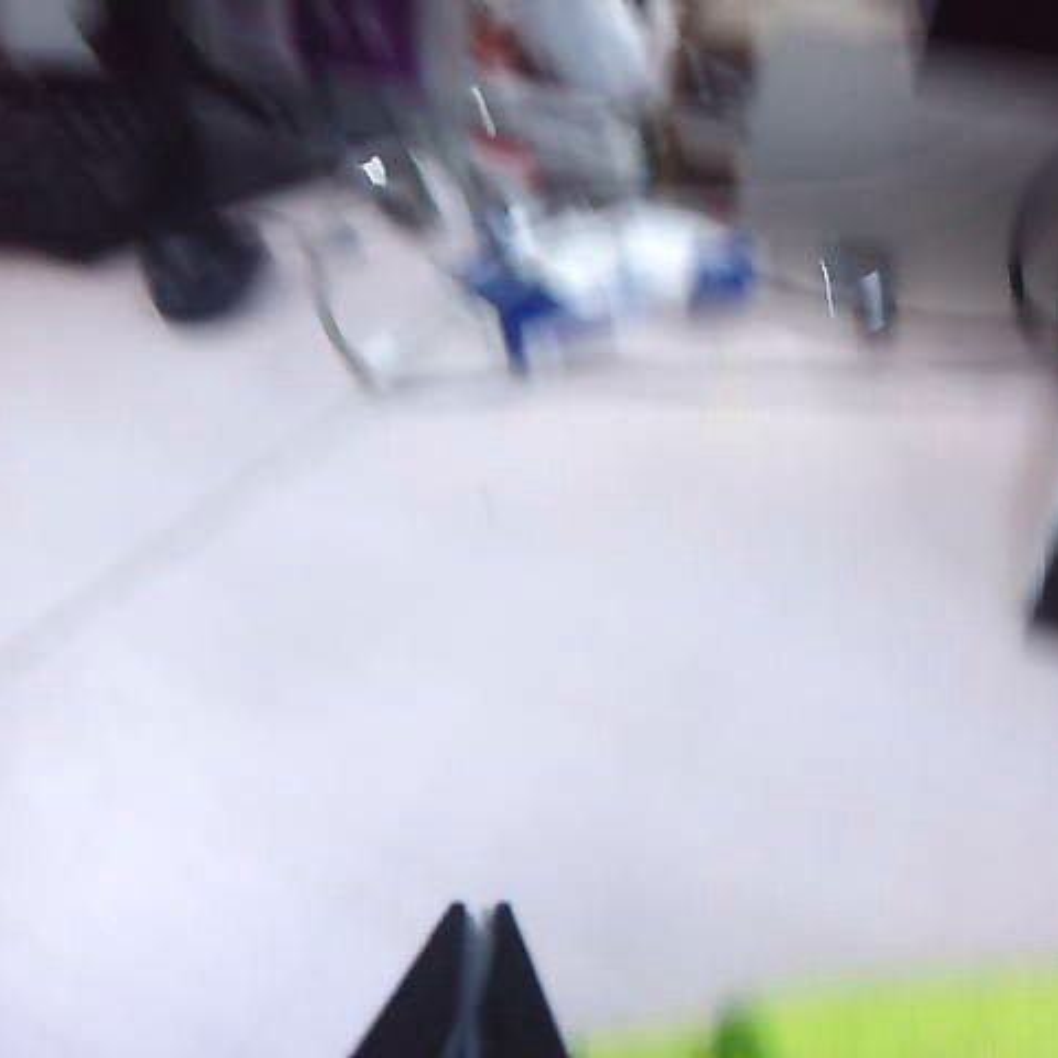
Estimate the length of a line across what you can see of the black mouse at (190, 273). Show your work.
True size ≈ 6.6 cm
Edge pixels: (150, 288), (260, 248)
Apparent size = √((260 − 150)² + (288 − 248)²) = 117 px
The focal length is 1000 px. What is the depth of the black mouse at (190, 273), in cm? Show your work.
Distance = focal length × true size / apparent size = 1000 × 6.6 / 117 = 56.4 cm
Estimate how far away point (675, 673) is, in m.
0.376
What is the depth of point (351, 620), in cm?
39.1
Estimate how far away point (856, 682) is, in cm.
37.5
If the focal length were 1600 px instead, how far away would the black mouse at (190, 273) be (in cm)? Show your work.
Distance = focal length × true size / apparent size = 1600 × 6.6 / 117 = 90.3 cm
